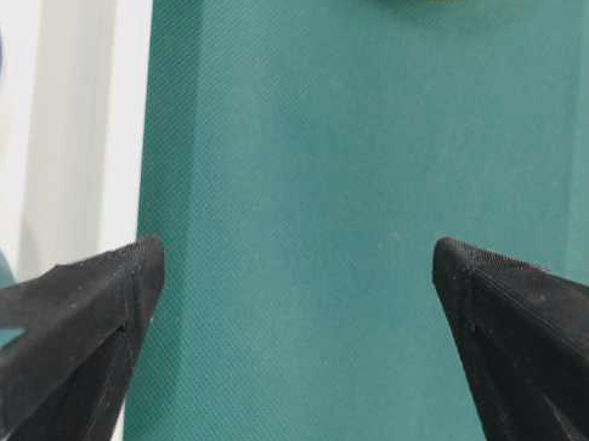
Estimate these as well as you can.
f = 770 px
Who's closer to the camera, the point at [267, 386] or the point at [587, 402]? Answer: point at [587, 402]
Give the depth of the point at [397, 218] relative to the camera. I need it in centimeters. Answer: 25.0
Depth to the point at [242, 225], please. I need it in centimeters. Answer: 24.5
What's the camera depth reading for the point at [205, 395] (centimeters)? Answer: 23.9
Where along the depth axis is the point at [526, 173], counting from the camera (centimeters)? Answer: 25.5
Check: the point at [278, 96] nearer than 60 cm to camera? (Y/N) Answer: Y.
